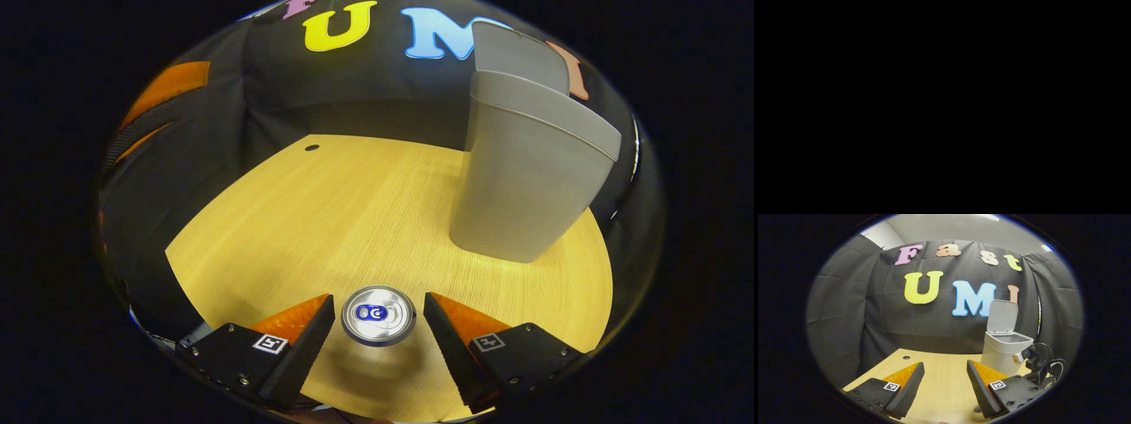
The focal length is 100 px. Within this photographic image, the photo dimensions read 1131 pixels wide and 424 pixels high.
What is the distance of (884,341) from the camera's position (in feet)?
2.40

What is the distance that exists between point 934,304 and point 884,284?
533mm

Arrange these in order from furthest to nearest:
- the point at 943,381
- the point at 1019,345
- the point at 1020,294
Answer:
the point at 1020,294, the point at 943,381, the point at 1019,345

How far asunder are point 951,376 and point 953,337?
34.8cm

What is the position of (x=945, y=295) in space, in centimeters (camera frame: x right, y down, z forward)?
(0.5, -22.4, 69.7)

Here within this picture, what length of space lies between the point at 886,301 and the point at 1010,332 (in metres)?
1.02

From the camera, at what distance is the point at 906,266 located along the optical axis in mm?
671

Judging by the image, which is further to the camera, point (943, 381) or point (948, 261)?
point (948, 261)

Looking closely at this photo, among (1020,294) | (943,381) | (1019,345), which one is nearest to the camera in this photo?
(1019,345)

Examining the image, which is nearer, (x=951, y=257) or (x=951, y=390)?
(x=951, y=390)

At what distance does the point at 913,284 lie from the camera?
684mm

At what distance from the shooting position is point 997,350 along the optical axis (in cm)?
32.8

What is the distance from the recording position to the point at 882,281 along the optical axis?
675 millimetres

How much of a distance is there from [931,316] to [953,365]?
440 millimetres

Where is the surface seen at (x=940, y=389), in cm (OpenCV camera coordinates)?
(-2.2, 38.2, 34.1)

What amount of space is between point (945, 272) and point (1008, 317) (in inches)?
24.02

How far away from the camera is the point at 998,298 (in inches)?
26.69

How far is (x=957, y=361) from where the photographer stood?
645 millimetres

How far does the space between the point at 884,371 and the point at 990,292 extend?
3.321 ft

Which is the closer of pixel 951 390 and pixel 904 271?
pixel 951 390

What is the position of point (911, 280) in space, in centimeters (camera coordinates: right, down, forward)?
(-27.8, -38.4, 68.1)

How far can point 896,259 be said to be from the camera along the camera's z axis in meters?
0.66

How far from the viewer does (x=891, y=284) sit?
26.82 inches
